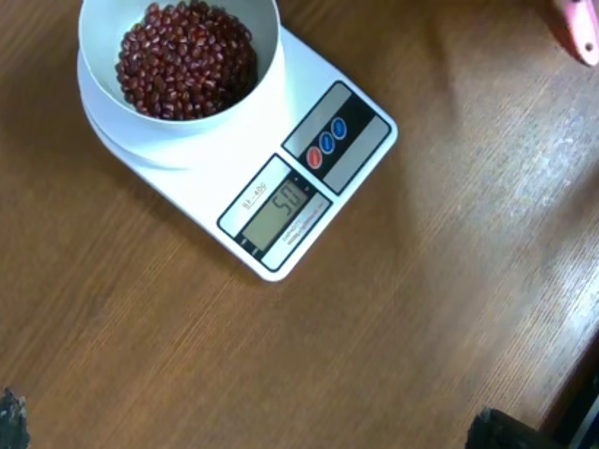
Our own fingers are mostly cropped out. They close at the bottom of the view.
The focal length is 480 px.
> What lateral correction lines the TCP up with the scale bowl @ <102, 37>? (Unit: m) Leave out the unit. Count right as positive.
-0.097
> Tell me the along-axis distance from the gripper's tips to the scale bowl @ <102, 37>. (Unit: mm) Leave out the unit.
261
